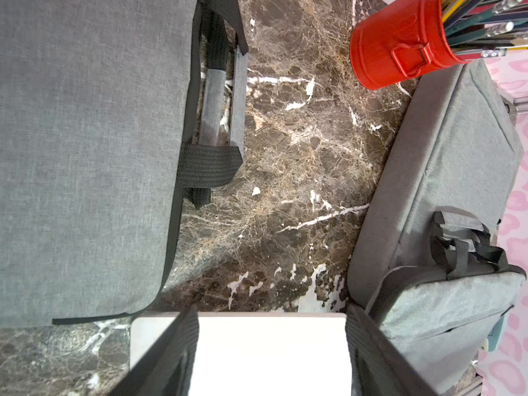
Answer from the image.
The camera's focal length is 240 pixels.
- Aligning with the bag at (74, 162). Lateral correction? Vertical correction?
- left by 13.9 cm, up by 2.6 cm
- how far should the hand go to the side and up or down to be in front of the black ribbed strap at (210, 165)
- left by 5.6 cm, up by 0.6 cm
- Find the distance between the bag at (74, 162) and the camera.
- around 16.6 cm
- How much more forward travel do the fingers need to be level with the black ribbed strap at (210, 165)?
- around 13.7 cm
